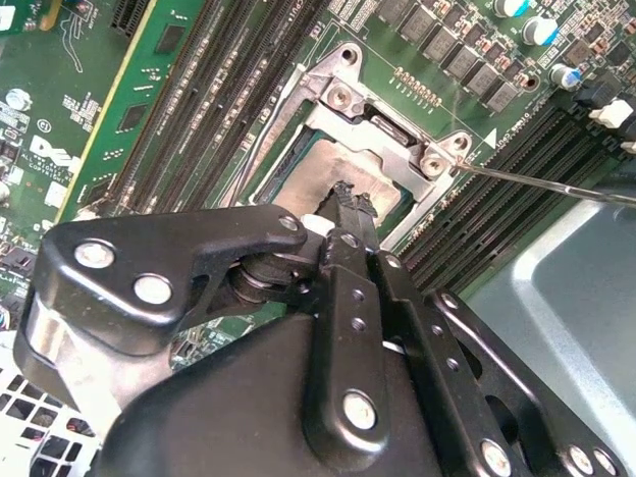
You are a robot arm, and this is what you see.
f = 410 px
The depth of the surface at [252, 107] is 6in.
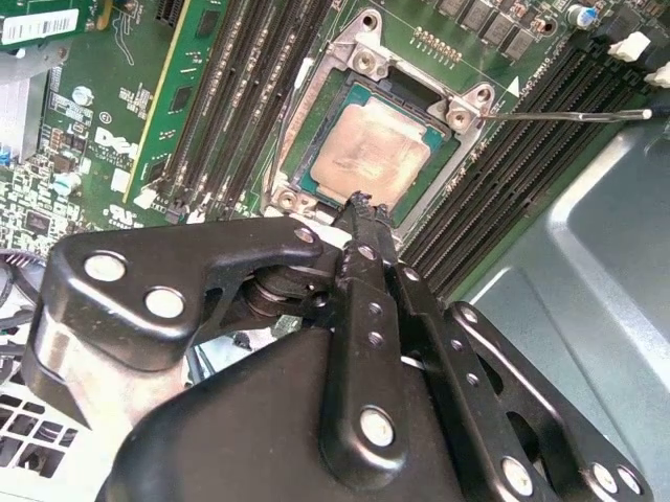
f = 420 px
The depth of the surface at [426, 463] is 3in.
